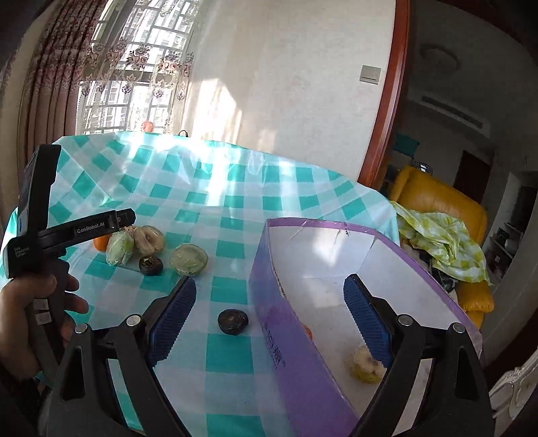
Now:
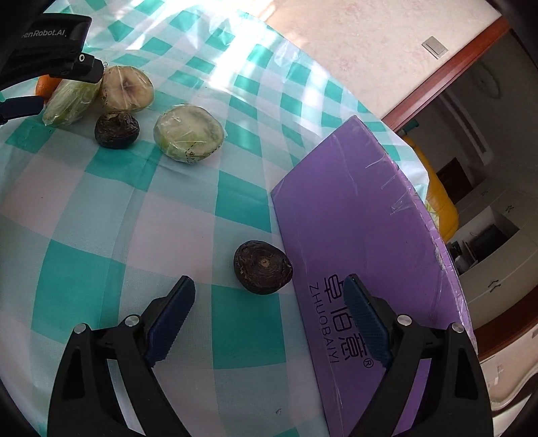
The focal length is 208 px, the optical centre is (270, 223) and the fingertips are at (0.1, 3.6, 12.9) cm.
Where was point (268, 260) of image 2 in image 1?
[233, 316]
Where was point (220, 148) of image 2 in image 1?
[207, 264]
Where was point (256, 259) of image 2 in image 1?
[227, 317]
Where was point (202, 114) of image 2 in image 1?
[192, 247]
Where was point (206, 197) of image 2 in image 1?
[205, 292]
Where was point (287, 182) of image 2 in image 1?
[253, 269]
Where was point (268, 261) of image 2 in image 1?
[233, 317]
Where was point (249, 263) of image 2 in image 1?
[223, 319]
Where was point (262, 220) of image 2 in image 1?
[241, 298]
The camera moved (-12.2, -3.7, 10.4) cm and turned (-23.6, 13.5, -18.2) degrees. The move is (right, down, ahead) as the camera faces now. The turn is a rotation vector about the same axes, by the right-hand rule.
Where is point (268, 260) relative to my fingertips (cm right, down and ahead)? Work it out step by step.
Match in image 1: (233, 316)
Lens distortion: too large to triangulate
Depth ≈ 14.0 cm
Right of the camera = (x - centre x) · depth / focal length = (268 - 270) · 14.0 / 208 = -0.1 cm
Down from the camera = (y - centre y) · depth / focal length = (260 - 223) · 14.0 / 208 = 2.5 cm
From the fingertips = (right, down, depth) - fingertips = (-0.1, 2.5, 14.0) - (0.1, 3.6, 12.9) = (-0.2, -1.1, 1.1) cm
Between the fingers? maybe
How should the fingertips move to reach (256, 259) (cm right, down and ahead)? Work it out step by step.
Match in image 1: (227, 317)
Lens distortion: too large to triangulate
Depth ≈ 13.7 cm
Right of the camera = (x - centre x) · depth / focal length = (256 - 270) · 13.7 / 208 = -0.9 cm
Down from the camera = (y - centre y) · depth / focal length = (259 - 223) · 13.7 / 208 = 2.4 cm
From the fingertips = (right, down, depth) - fingertips = (-0.9, 2.4, 13.7) - (0.1, 3.6, 12.9) = (-1.0, -1.2, 0.8) cm
Between the fingers? maybe
